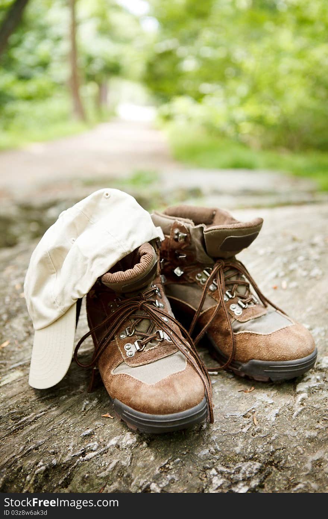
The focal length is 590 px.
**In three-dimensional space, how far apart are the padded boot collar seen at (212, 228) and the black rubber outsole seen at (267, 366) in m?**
0.171 m.

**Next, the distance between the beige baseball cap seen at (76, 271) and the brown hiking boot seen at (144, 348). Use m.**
0.113 m.

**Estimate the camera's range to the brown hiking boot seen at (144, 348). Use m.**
0.650 m.

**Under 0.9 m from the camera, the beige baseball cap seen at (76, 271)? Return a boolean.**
True

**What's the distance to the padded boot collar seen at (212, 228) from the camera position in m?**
0.695 m.

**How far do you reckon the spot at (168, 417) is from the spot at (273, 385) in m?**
0.161 m.

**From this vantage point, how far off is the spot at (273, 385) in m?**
0.690 m.

